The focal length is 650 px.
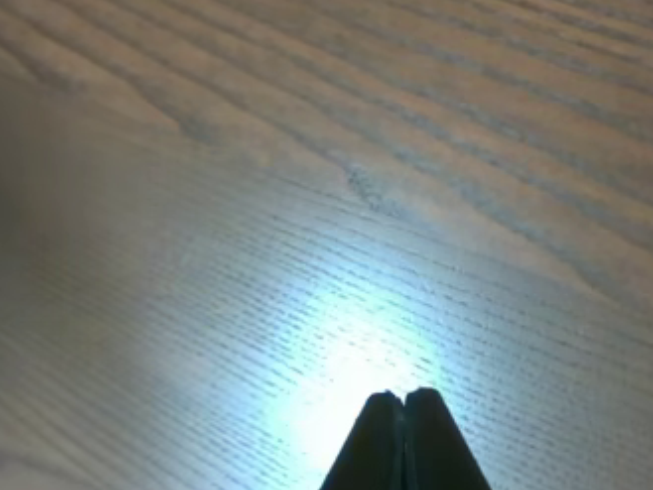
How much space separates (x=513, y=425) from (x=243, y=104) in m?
0.165

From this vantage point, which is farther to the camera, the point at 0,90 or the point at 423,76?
the point at 0,90

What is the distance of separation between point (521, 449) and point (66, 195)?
0.761ft

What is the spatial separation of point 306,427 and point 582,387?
115mm

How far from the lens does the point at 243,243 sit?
277mm

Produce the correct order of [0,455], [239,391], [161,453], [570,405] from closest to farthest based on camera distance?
[570,405]
[239,391]
[161,453]
[0,455]

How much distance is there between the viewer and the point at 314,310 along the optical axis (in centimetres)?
26.7

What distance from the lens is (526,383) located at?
0.233 m

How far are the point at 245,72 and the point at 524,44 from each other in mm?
114

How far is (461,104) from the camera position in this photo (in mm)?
227

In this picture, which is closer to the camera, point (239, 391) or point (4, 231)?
point (239, 391)

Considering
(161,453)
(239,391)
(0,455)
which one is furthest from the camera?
(0,455)

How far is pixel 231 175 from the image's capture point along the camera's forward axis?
0.274 metres

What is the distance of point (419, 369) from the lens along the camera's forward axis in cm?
25.1

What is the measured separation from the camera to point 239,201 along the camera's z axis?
0.901 feet

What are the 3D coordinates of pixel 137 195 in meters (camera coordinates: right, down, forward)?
(-0.083, -0.023, 0.298)

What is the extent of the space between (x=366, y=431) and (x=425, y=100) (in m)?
0.175

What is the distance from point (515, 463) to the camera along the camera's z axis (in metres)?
0.239

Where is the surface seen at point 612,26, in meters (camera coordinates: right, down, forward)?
(0.095, -0.072, 0.201)

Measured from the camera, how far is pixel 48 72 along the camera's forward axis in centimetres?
31.0

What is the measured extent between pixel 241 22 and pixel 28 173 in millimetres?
137

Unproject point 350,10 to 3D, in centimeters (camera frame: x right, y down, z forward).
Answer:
(0.9, -8.9, 24.0)

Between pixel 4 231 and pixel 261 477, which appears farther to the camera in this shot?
pixel 4 231
